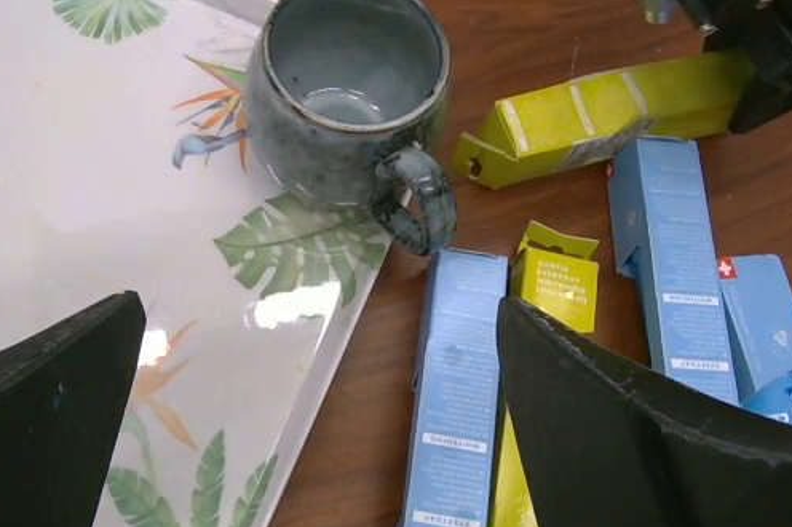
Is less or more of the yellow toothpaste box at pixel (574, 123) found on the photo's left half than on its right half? Less
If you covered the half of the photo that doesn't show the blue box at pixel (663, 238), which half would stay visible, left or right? Right
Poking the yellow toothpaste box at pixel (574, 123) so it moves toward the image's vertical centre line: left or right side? Right
